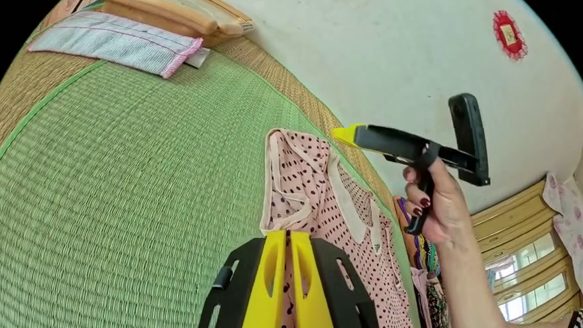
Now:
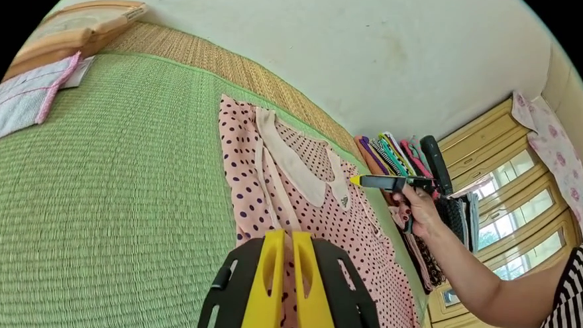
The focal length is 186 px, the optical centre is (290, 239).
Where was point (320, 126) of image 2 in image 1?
[368, 178]
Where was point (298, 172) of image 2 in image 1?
[348, 210]
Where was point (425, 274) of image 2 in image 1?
out of view
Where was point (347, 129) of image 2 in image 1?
[389, 187]
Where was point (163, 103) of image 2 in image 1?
[263, 117]
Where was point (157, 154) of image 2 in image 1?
[256, 155]
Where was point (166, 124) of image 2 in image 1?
[264, 135]
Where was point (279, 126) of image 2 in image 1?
[340, 169]
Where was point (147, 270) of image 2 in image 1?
[233, 234]
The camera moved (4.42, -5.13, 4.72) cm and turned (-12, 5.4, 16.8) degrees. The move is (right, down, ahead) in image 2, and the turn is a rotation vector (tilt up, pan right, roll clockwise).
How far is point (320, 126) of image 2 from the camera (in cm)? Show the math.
In image 1: (368, 178)
Lens distortion: too large to triangulate
Estimated depth ~ 66.1 cm
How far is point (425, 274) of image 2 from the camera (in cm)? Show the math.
In image 1: out of view, so can't triangulate
Estimated depth ~ 83.2 cm
